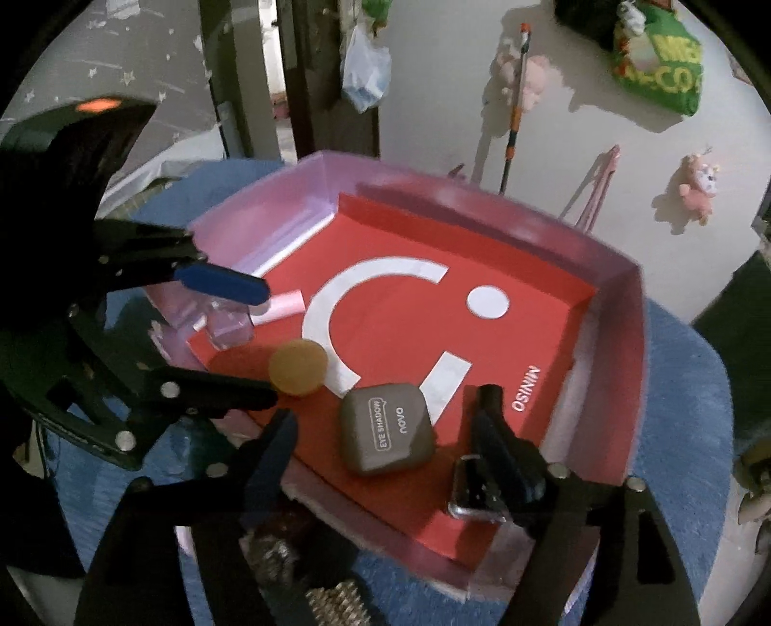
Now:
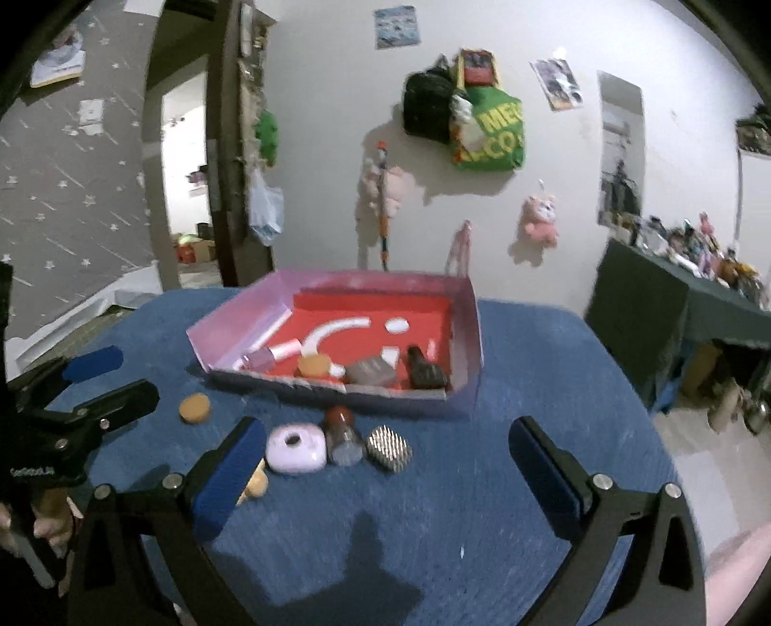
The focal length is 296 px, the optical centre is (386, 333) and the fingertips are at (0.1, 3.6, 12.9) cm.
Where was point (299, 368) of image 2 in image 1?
[270, 371]
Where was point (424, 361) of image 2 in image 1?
[497, 443]
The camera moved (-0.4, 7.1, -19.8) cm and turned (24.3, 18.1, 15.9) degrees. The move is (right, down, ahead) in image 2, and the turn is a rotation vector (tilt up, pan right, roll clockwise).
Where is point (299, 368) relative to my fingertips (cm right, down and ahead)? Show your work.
Same point in image 1: (270, 371)
Lens distortion: small
Without the rotation = (270, 371) rotated by (-24.3, -18.1, -15.9) degrees = (143, 608)
Shift in y = 608 − 368 = 240 px
Pixels from centre = 608 − 333 = 275 px
Depth = (focal length × move down − pixels from centre × move ahead) ÷ shift = (296 × 7.1 − 275 × (-19.8)) ÷ 240 = (2101.6 − (-5445)) ÷ 240 = 7546.6 ÷ 240 = 31.4 cm
Right of the camera ≈ -9.5 cm
Down from the camera ≈ 3.8 cm
From the fingertips = (right, down, depth) − fingertips = (-9.5, 3.8, 31.4) − (0.1, 3.6, 12.9) = (-9.6, 0.2, 18.5) cm
Between the fingers? no
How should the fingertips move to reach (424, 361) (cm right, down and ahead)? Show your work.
Same point in image 1: (497, 443)
Lens distortion: significant, but it mostly cancels in the depth
Without the rotation = (497, 443) rotated by (-24.3, -18.1, -15.9) degrees = (463, 570)
Shift in y = 570 − 361 = 209 px
Pixels from centre = 570 − 333 = 237 px
Depth = (focal length × move down − pixels from centre × move ahead) ÷ shift = (296 × 7.1 − 237 × (-19.8)) ÷ 209 = (2101.6 − (-4692.6)) ÷ 209 = 6794.2 ÷ 209 = 32.5 cm
Right of the camera = (x − centre x) × depth ÷ focal length = (424 − 386) × 32.5 ÷ 296 = 4.2 cm
Down from the camera = (y − centre y) × depth ÷ focal length = (361 − 333) × 32.5 ÷ 296 = 3.1 cm
From the fingertips = (right, down, depth) − fingertips = (4.2, 3.1, 32.5) − (0.1, 3.6, 12.9) = (4.1, -0.5, 19.6) cm
Between the fingers? no
